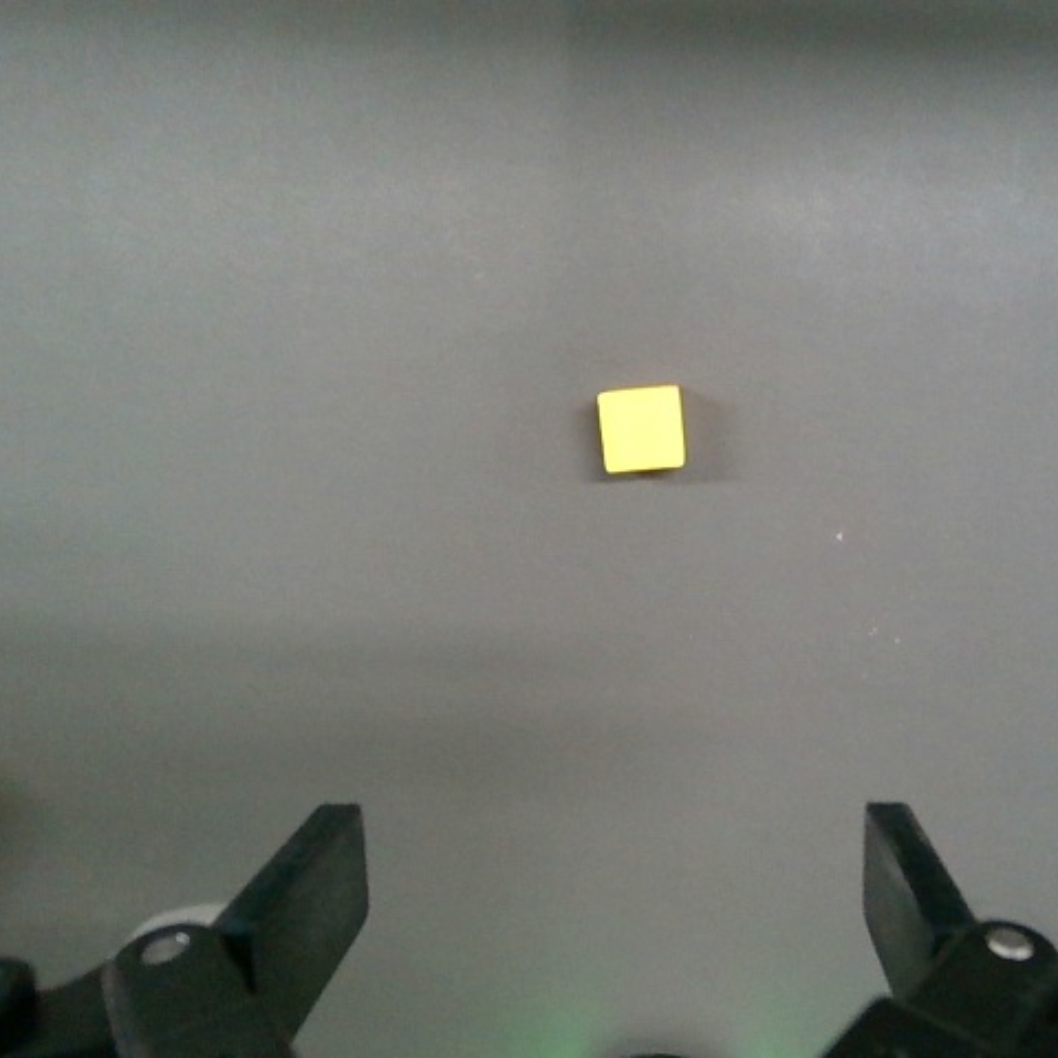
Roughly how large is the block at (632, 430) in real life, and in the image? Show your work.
Physical size ≈ 5.2 cm
Edges: (601, 434), (684, 426)
Size in the image = √((684 − 601)² + (434 − 426)²) = 83 px
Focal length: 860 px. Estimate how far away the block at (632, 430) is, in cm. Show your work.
Distance = focal length × physical size ÷ size in the image = 860 × 5.2 ÷ 83 = 53.9 cm
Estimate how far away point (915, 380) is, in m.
0.57
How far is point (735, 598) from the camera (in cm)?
59.9
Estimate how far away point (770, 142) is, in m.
0.54
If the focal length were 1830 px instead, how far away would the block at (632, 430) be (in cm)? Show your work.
Distance = focal length × physical size ÷ size in the image = 1830 × 5.2 ÷ 83 = 114.7 cm
